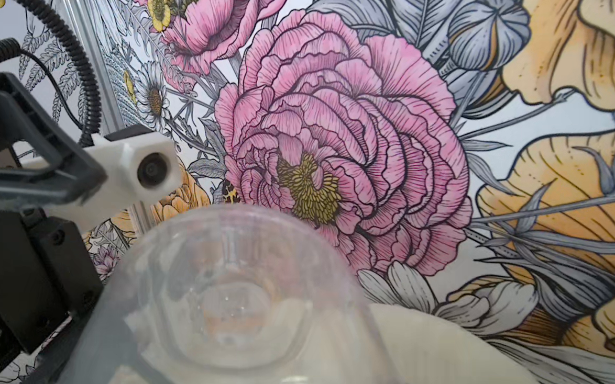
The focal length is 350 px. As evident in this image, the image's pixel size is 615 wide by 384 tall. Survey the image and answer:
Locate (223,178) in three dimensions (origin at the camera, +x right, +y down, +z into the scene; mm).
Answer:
(-134, -19, 536)

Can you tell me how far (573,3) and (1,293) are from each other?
358 mm

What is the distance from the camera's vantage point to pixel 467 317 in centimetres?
39.7

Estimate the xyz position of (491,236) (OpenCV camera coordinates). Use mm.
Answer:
(155, 37, 355)

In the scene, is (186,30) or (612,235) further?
(186,30)

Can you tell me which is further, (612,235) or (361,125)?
(361,125)

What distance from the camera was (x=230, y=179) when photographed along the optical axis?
20.84 inches

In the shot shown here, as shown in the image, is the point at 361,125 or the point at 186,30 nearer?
the point at 361,125

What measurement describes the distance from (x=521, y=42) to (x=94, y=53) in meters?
0.661

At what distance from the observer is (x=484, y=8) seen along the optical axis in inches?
11.67

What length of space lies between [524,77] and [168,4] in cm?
42.3

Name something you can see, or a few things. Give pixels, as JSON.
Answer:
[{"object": "clear empty jar", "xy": [251, 336]}]

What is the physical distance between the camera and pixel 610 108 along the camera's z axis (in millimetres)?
284

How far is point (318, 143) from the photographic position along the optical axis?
41.6 cm

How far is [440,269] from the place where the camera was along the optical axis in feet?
1.291

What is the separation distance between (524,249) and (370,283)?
0.157 m

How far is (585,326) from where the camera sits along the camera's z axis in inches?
13.48

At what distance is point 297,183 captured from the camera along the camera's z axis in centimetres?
45.6
